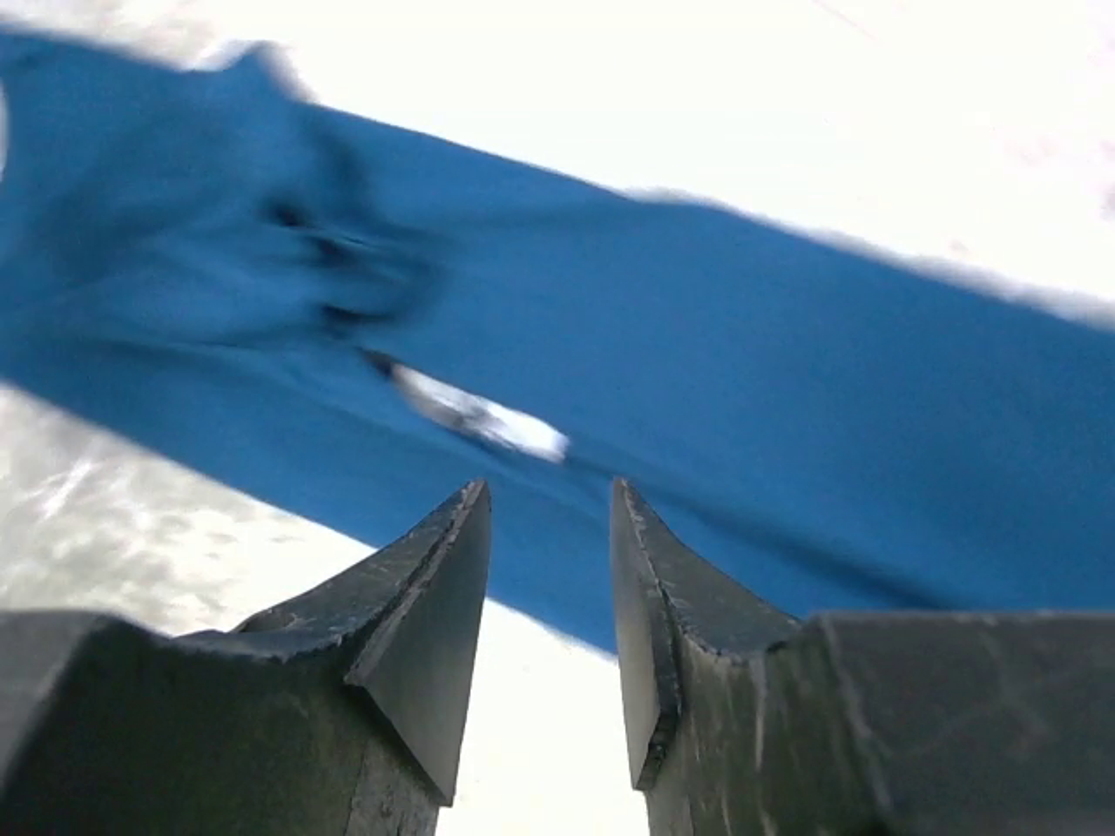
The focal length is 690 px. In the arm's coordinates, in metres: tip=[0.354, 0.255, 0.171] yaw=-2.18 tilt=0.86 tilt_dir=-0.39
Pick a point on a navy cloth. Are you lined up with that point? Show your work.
Navy cloth: at (864, 434)
Where the gripper would land if lowered straight down: (650, 442)
Error right in the picture ≈ 0.089 m
Error up in the picture ≈ 0.005 m
Picture right, in the arm's axes = (cos(yaw), sin(yaw)) = (cos(-2.18), sin(-2.18)) = (-0.572, -0.820)
Picture up, in the arm's axes = (-sin(yaw), cos(yaw)) = (0.820, -0.572)
Move = error right · picture right + error up · picture up = 0.089 · (-0.572, -0.820) + 0.005 · (0.820, -0.572) = (-0.047, -0.076) m
Goal = tip + move = (0.354, 0.255) + (-0.047, -0.076) = (0.307, 0.179) m
Distance to move = √((-0.047)² + (-0.076)²) = 0.089 m
Lined up (within 0.02 m)? 0.089 ≥ 0.02, so no
